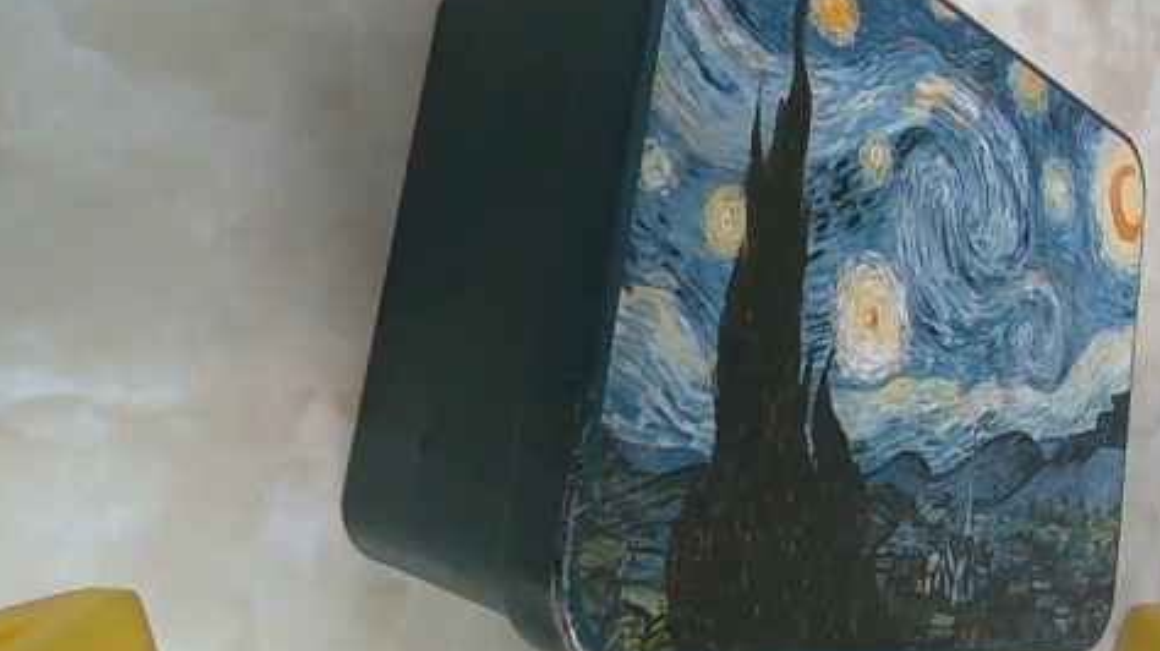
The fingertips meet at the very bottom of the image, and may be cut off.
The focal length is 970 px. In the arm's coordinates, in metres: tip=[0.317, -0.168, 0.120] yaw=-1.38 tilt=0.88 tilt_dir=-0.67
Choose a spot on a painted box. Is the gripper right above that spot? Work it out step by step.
Painted box: at (747, 383)
Where the gripper would land: (231, 515)
Gap right in the image ≈ 0.052 m
Gap up in the image ≈ 0.025 m
Image right, in the arm's axes = (cos(yaw), sin(yaw)) = (cos(-1.38), sin(-1.38)) = (0.190, -0.982)
Image up, in the arm's axes = (-sin(yaw), cos(yaw)) = (0.982, 0.190)
Move = gap right × image right + gap up × image up = 0.052 × (0.190, -0.982) + 0.025 × (0.982, 0.190) = (0.034, -0.046) m
Goal = tip + move = (0.317, -0.168) + (0.034, -0.046) = (0.351, -0.214) m
Length of the move = √(0.034² + (-0.046)²) = 0.057 m
Lined up (within 0.02 m)? 0.057 ≥ 0.02, so no
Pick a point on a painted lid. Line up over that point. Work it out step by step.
Painted lid: at (850, 458)
Where the gripper would land: (231, 515)
Gap right in the image ≈ 0.079 m
Gap up in the image ≈ 0.011 m
Image right, in the arm's axes = (cos(yaw), sin(yaw)) = (cos(-1.38), sin(-1.38)) = (0.190, -0.982)
Image up, in the arm's axes = (-sin(yaw), cos(yaw)) = (0.982, 0.190)
Move = gap right × image right + gap up × image up = 0.079 × (0.190, -0.982) + 0.011 × (0.982, 0.190) = (0.026, -0.075) m
Goal = tip + move = (0.317, -0.168) + (0.026, -0.075) = (0.343, -0.243) m
Length of the move = √(0.026² + (-0.075)²) = 0.079 m
Already lined up (within 0.02 m)? 0.079 ≥ 0.02, so no
